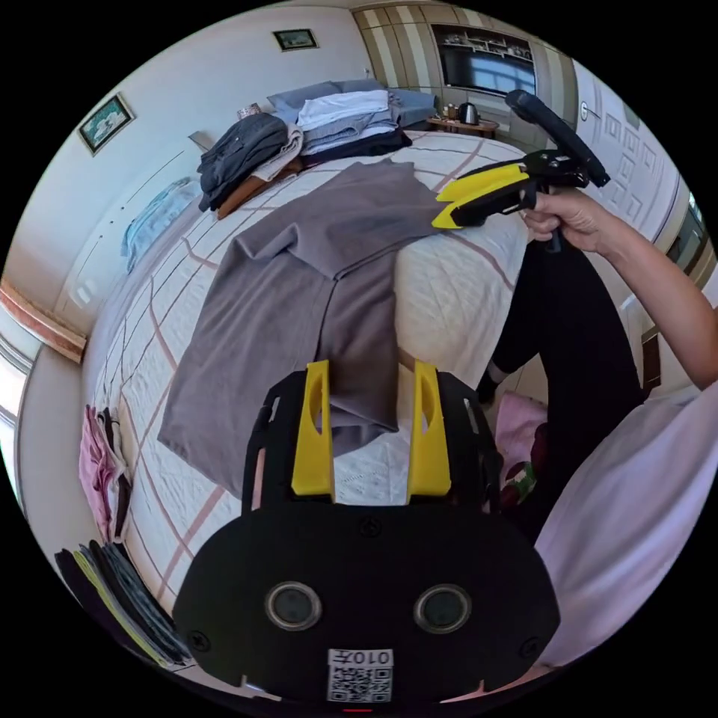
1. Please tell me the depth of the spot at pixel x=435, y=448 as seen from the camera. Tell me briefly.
0.073 metres, roughly.
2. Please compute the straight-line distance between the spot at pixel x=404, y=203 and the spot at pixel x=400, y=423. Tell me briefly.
0.297 metres
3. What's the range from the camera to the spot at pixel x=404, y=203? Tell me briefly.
About 0.249 metres from the camera.
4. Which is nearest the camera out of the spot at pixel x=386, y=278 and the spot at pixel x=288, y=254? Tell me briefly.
the spot at pixel x=386, y=278
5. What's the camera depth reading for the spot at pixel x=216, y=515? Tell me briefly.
0.170 metres or so.
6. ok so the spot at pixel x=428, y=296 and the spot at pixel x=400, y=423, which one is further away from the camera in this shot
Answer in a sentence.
That would be the spot at pixel x=428, y=296.
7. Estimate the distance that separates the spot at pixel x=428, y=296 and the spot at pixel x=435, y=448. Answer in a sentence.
It's about 0.174 metres.
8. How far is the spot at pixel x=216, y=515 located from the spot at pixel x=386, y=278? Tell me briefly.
roughly 0.331 metres
